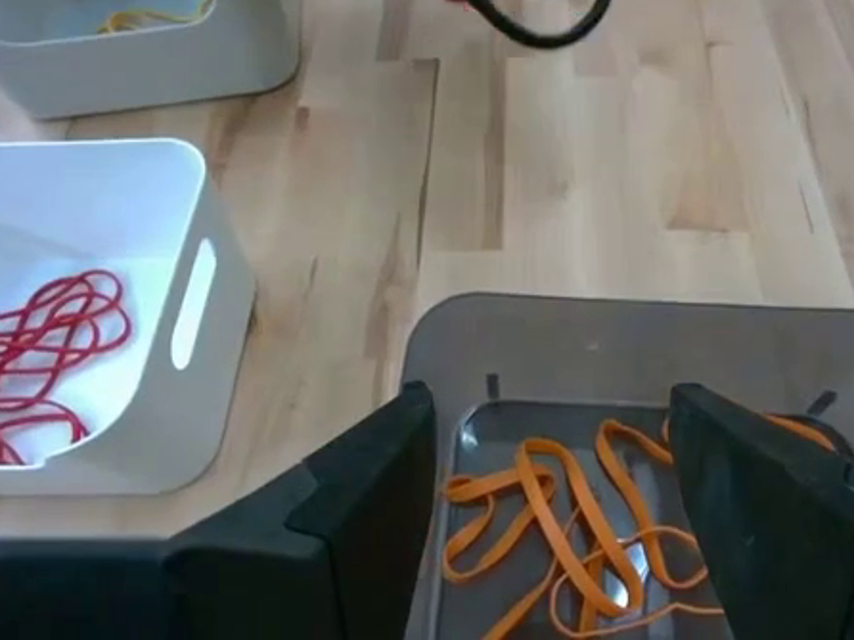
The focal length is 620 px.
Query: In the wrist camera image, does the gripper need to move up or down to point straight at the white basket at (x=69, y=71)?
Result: up
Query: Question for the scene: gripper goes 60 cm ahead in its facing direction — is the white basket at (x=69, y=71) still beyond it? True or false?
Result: false
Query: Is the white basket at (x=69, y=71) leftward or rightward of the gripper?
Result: left
